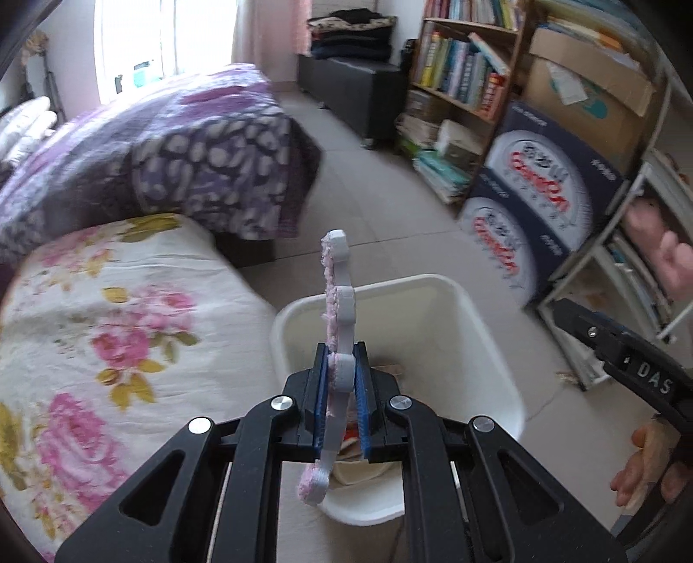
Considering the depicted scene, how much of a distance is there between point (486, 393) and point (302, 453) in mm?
282

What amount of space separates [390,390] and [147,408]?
23.3 cm

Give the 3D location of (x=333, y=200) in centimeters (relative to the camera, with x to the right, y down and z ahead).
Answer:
(-2.6, -27.6, 82.6)

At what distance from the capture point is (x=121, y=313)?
0.756 ft

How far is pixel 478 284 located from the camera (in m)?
0.674

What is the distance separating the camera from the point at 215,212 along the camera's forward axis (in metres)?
0.415

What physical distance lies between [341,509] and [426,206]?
894 mm

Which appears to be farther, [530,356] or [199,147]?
[530,356]

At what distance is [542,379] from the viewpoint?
1.676 feet

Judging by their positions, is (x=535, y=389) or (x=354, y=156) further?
(x=354, y=156)

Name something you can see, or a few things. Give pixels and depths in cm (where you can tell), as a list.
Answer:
- pink-and-grey foam puzzle-edge strip [340, 303]: 10.7 cm
- flowered mattress [108, 329]
- white bin [440, 332]: 34.0 cm
- bookshelf [459, 78]: 64.3 cm
- purple-quilted bed [173, 152]: 33.9 cm

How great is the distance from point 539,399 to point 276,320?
64.4 cm

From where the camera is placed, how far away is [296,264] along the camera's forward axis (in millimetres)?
648

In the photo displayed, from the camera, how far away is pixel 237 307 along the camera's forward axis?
10.37 inches

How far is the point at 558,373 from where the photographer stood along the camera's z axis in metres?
0.517

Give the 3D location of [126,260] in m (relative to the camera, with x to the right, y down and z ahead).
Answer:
(-0.293, -0.035, 0.275)

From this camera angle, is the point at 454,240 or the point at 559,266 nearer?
the point at 559,266

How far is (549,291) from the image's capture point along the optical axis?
0.579 meters
